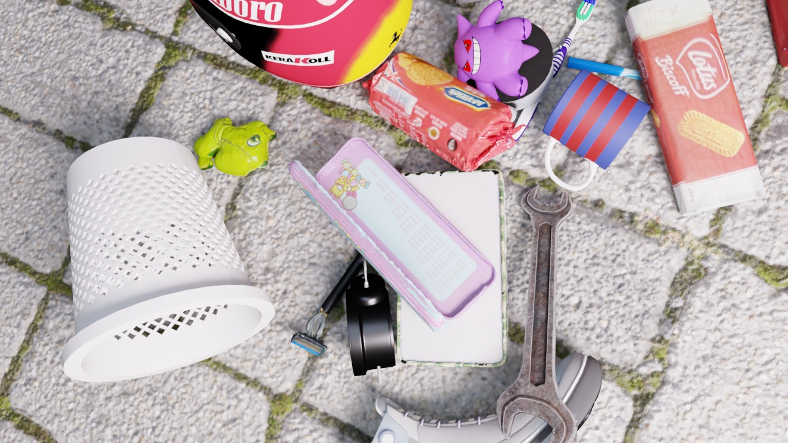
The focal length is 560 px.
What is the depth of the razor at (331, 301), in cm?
62.4
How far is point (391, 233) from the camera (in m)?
0.498
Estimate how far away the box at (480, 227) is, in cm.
59.5
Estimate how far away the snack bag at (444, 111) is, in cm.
59.0
